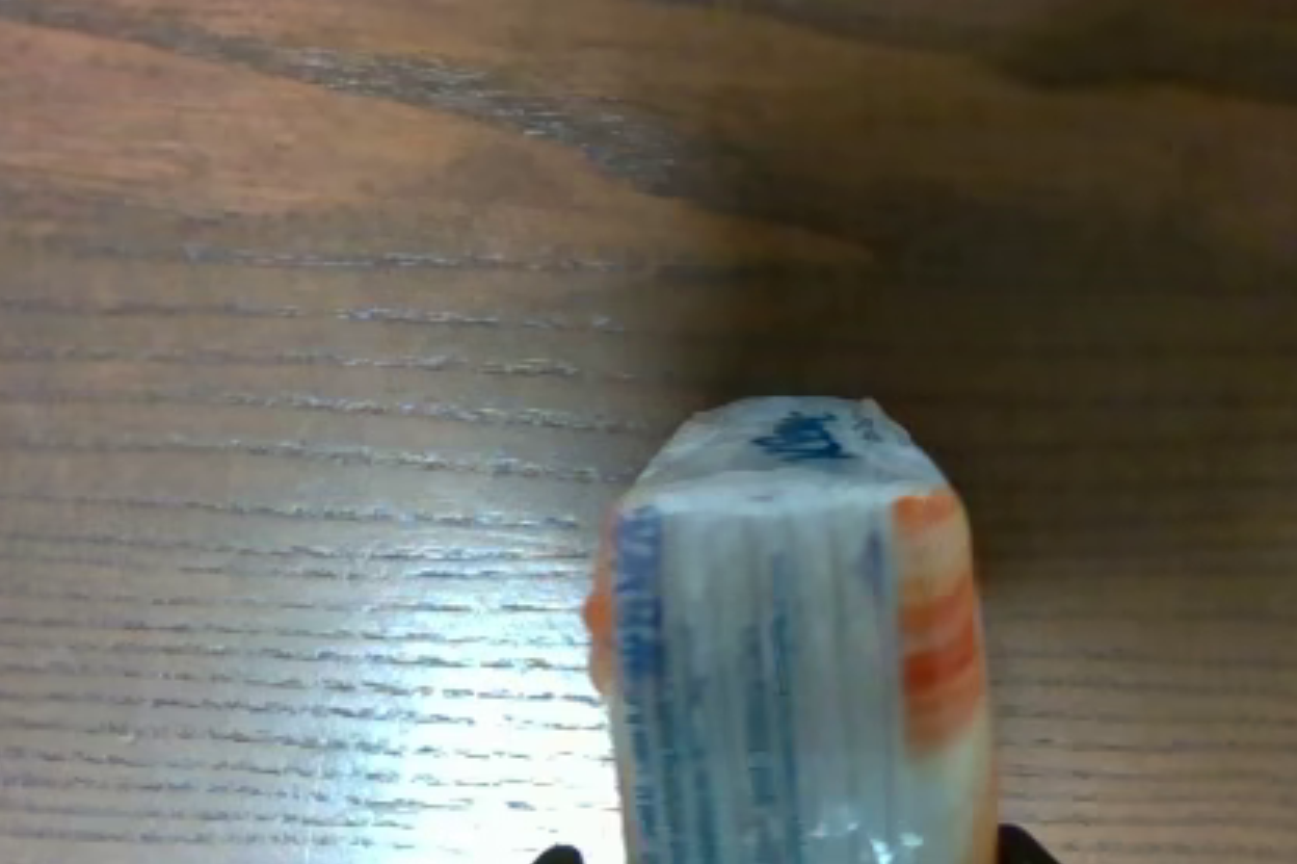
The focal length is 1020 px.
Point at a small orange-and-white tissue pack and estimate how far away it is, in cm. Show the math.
Pixel: (784, 609)
Edge pixels: (623, 776), (990, 750)
Span in the image = sqrt((990 - 623)**2 + (776 - 750)**2) = 368 px
Actual span ~ 2.8 cm
Distance = focal length * actual span / span in the image = 1020 * 2.8 / 368 = 7.8 cm
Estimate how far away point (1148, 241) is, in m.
0.114
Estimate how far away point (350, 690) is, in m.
0.126
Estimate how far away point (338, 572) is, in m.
0.123
